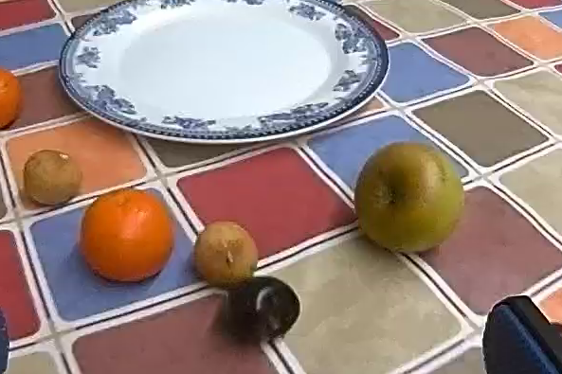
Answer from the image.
To slide the green pear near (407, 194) toward the small brown fruit near (224, 250), which way should I push it, left or right, from the camera's view?
Answer:
Left.
If the picture were rotated 90 degrees to the left, would the small brown fruit near (224, 250) sit above or below the green pear?
Answer:
Below.
When sorting by increasing size, is it an error if the small brown fruit near (224, 250) comes later than the green pear?
Answer:
Yes.
For a product photo, which of the small brown fruit near (224, 250) or the green pear would fit in the smaller light tent?
Answer:
The small brown fruit.
